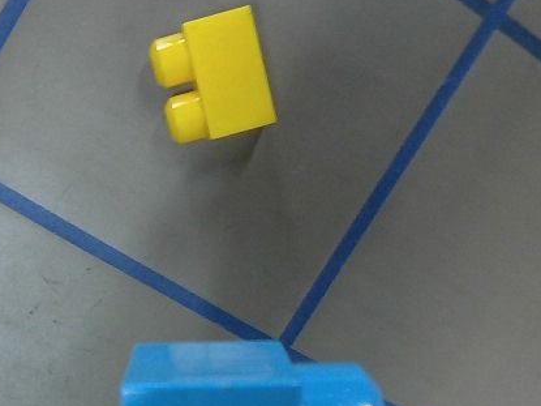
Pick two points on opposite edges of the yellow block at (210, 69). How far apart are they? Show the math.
Physical span ~ 6.1 cm
Opposite edges: (197, 20), (228, 135)
Apparent span = sqrt((228 - 197)**2 + (135 - 20)**2) = 119 px
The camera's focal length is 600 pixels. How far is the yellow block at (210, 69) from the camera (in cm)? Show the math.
Depth = focal length * physical span / apparent span = 600 * 6.1 / 119 = 30.8 cm
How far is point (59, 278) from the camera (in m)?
0.356
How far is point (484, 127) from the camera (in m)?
0.368
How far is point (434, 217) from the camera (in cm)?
37.4
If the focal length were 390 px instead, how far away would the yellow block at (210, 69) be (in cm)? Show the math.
Depth = focal length * physical span / apparent span = 390 * 6.1 / 119 = 20.0 cm
